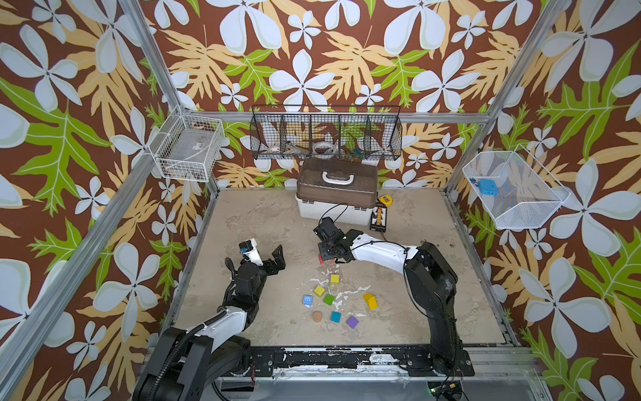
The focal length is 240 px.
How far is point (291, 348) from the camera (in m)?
0.797
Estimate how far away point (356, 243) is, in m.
0.661
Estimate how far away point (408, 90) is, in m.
0.883
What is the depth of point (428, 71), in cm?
83.3
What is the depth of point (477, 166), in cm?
105.9
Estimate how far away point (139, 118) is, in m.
0.743
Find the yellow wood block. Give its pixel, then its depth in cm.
(371, 300), 86.6 cm
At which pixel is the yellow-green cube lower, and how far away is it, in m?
(319, 291), 0.873 m
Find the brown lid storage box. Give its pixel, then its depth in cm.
(346, 191), 92.7 cm
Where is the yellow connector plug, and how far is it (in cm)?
(386, 199), 115.9 cm
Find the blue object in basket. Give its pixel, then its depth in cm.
(488, 186), 86.9 cm
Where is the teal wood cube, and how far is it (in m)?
(336, 316), 0.845 m
